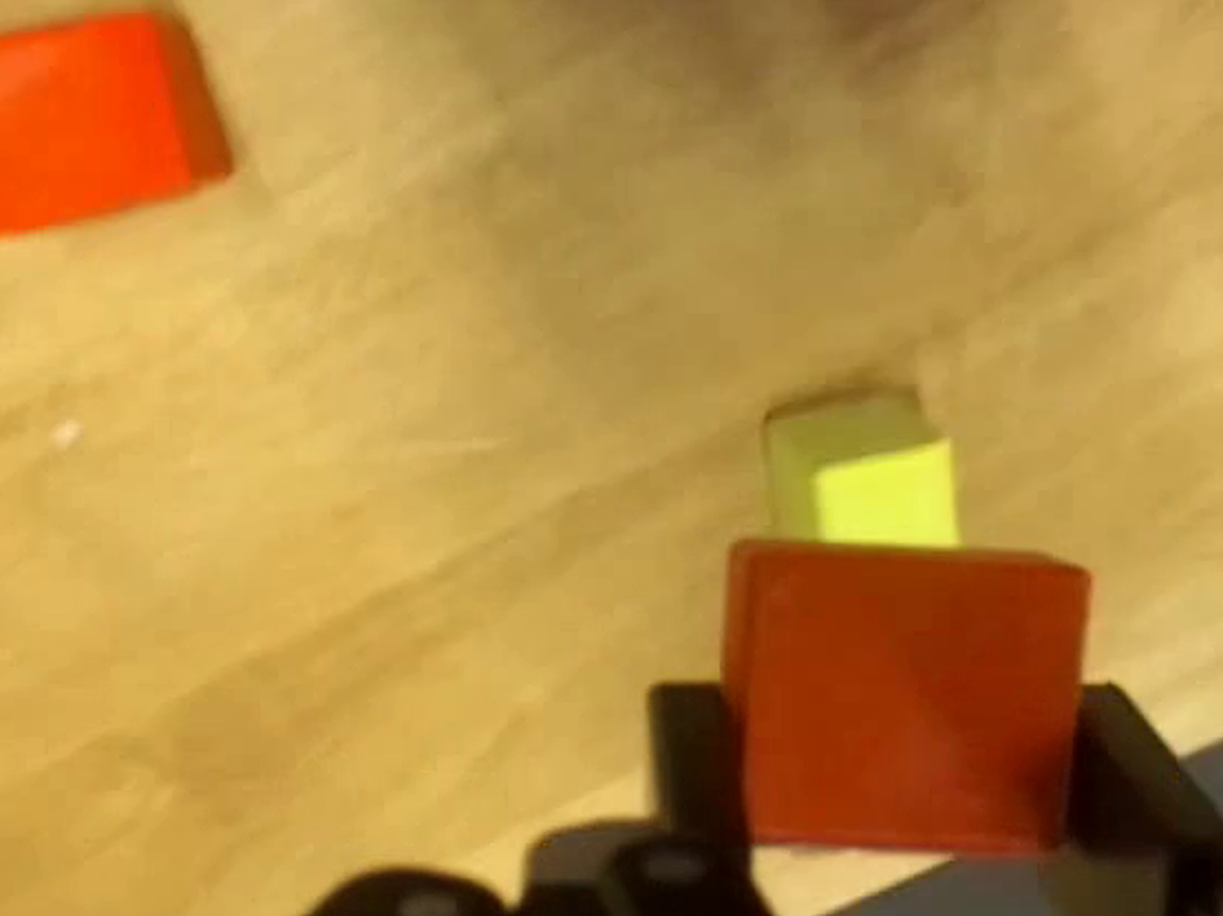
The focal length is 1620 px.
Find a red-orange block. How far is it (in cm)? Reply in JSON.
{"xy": [904, 652], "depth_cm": 15.3}
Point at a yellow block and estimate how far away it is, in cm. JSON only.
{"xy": [853, 453], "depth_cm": 32.9}
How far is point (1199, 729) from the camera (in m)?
0.410
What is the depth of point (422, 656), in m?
0.376
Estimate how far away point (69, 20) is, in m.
0.272
